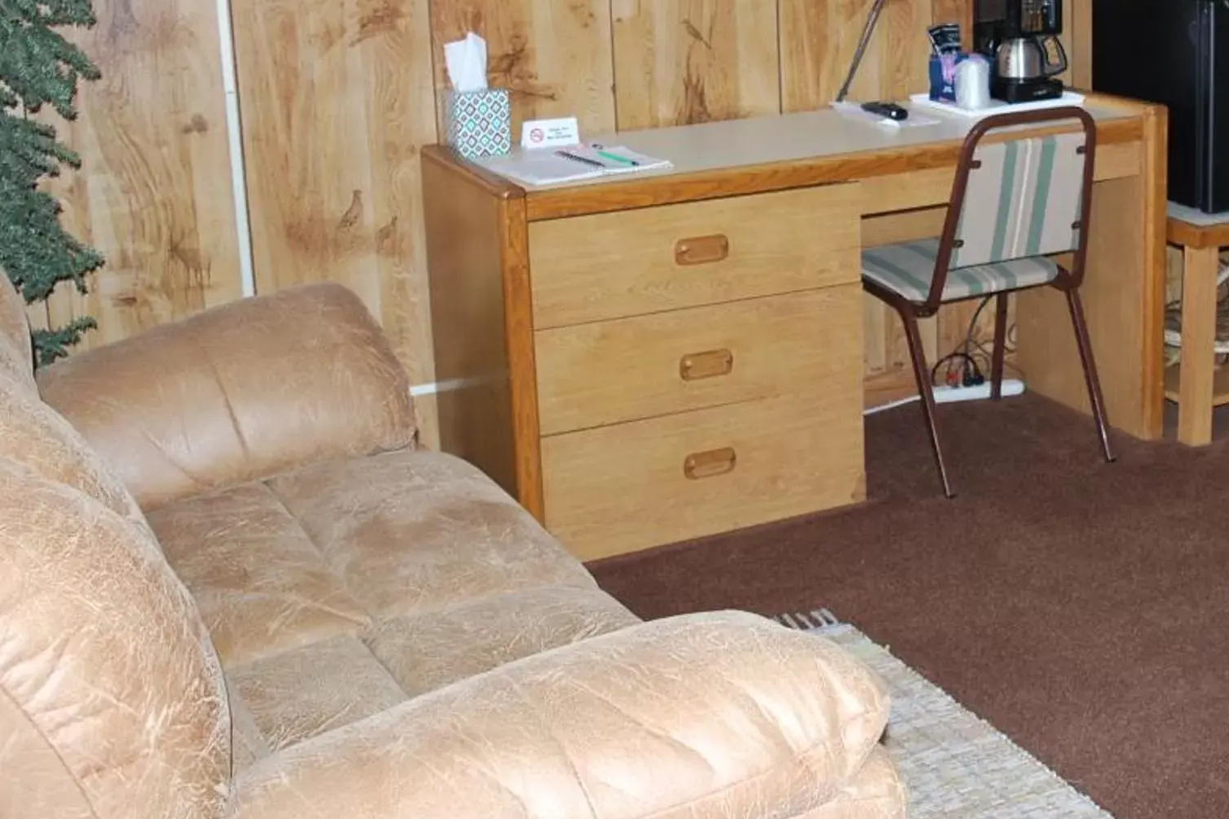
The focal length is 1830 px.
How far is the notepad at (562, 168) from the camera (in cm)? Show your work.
Edge pixels: (477, 164), (671, 166)
True size ~ 36.3 cm
Size in the image = sqrt((671 - 477)**2 + (166 - 164)**2) = 194 px
Depth = focal length * true size / size in the image = 1830 * 36.3 / 194 = 342.4 cm
